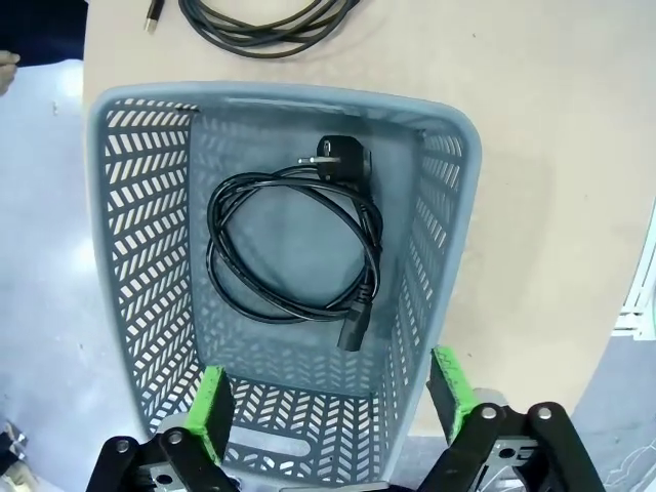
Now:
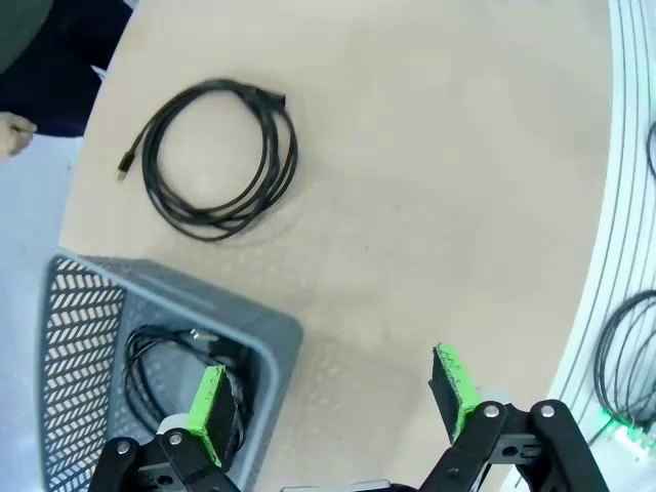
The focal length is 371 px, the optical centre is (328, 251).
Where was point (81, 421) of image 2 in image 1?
[167, 334]
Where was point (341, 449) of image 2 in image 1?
[481, 270]
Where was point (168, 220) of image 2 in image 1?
[227, 49]
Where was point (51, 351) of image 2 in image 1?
[118, 244]
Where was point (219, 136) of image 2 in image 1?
out of view
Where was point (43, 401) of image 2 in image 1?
[120, 319]
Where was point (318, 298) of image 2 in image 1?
[432, 95]
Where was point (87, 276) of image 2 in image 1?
[144, 134]
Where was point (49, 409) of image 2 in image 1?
[129, 328]
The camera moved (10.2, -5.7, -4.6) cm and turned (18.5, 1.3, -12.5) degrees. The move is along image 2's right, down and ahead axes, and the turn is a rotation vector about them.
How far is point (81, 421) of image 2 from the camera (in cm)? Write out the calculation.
Match in image 1: (167, 334)
Lens distortion: too large to triangulate
Estimated depth ≈ 32.8 cm
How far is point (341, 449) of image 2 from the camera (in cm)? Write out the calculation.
Match in image 1: (481, 270)
Lens distortion: too large to triangulate
Estimated depth ≈ 34.5 cm
